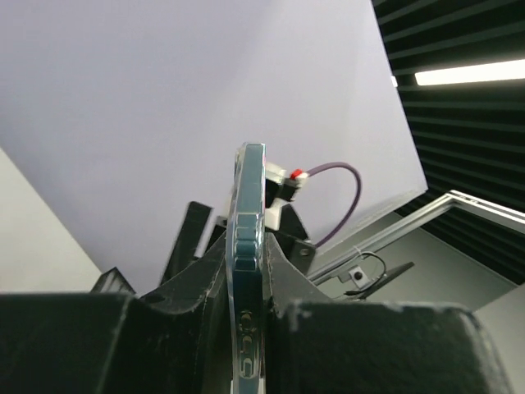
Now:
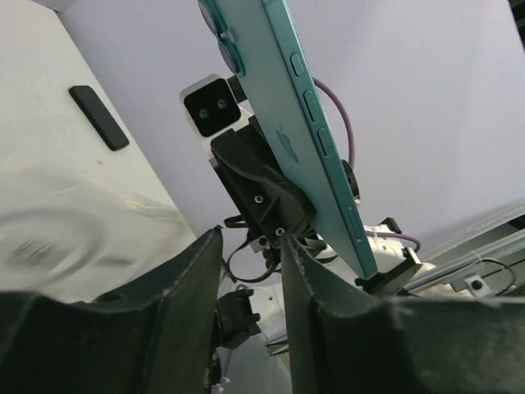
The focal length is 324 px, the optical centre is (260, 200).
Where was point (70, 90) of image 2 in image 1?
out of view
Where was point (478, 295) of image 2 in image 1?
[359, 284]
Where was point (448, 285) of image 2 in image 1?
[336, 278]
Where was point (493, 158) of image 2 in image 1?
[369, 163]
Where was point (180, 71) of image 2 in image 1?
[54, 67]
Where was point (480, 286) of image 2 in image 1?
[360, 276]
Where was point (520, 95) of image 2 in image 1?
[388, 109]
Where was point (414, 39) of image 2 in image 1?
[302, 53]
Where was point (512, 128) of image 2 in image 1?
[383, 137]
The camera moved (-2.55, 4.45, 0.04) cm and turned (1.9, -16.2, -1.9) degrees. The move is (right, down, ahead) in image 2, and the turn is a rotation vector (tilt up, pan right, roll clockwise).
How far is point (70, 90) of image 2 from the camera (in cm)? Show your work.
Same point in image 1: out of view, so can't triangulate
Depth by eye ≈ 65.0 cm
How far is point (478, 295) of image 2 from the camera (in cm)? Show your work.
Same point in image 1: (359, 284)
Lens distortion: small
Without the rotation = (359, 284) rotated by (-1.9, 16.2, 1.9) degrees = (470, 314)
Disparity in y = 314 - 295 = 19 px
Pixels from centre = 314 - 200 = 114 px
Depth = (focal length · move down - pixels from centre · move ahead) / disparity = (324 · 4.45 - 114 · 0.04) / 19 = (1441.8 - 4.56) / 19 = 1437.24 / 19 = 75.6 cm
